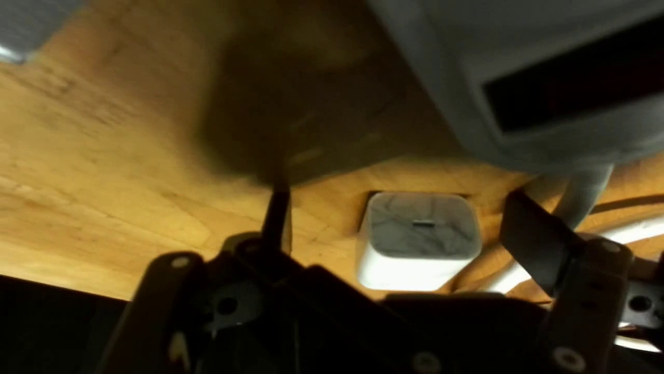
I'd like the distance from the camera to the surface at 37,19. Use a full sentence.
=> The z-distance from the camera to the surface at 37,19 is 8.3 cm.
Depth reading at the surface at 254,125? Use a full sentence.
=> The camera's distance to the surface at 254,125 comes out to 11.4 cm.
Report the point-to-point distance between the surface at 618,133 and the surface at 566,341. Use a full sentence.
=> The distance of the surface at 618,133 from the surface at 566,341 is about 3.8 cm.
does the surface at 260,146 sit further than 19 cm away from the lens
(Y/N)
=> N
Depth reading at the surface at 618,133? Use a full sentence.
=> The estimated depth of the surface at 618,133 from the camera is 6.4 cm.
Determine the distance from the surface at 101,143 to the surface at 260,146. Use a full sentence.
=> Going straight from the surface at 101,143 to the surface at 260,146 covers 5.1 cm.
